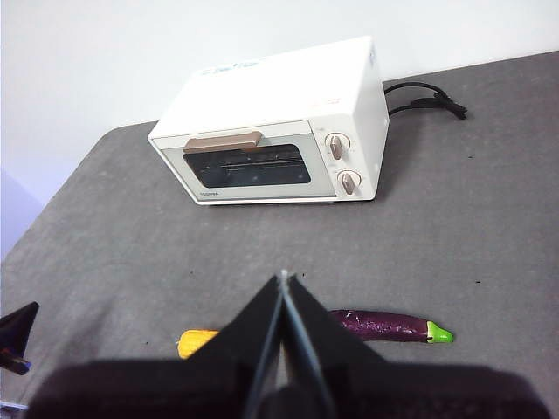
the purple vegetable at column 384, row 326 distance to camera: 0.49 m
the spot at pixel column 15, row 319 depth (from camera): 0.56 m
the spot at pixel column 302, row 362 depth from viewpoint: 0.10 m
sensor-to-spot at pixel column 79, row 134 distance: 1.23 m
